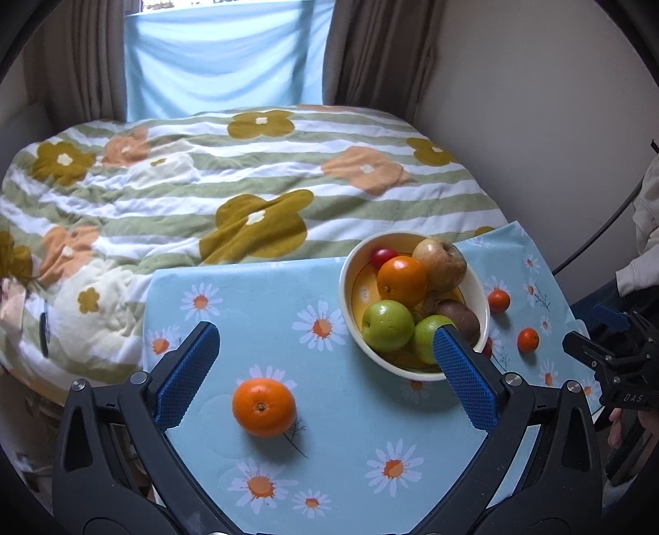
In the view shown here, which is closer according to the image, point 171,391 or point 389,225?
point 171,391

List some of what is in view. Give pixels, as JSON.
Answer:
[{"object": "bowl", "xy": [350, 296]}]

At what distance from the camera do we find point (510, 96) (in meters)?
0.684

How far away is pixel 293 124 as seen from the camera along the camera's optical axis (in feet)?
2.923

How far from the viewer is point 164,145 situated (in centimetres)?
73.5

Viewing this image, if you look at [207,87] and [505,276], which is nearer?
[505,276]

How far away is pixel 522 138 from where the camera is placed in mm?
710

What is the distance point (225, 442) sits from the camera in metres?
0.179

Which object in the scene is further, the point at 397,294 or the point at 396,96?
the point at 396,96

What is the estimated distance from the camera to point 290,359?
0.246 m

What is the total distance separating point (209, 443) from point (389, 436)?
180mm

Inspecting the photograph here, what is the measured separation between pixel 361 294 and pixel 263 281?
119 mm

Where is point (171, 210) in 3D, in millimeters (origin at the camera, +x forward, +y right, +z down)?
(585, -419, -112)

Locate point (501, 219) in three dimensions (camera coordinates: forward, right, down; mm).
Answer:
(701, 579, -108)

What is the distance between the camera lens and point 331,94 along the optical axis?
3.966 ft

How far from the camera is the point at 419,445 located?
0.647 ft

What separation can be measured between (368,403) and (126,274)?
22.31 inches

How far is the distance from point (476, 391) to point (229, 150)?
881 mm
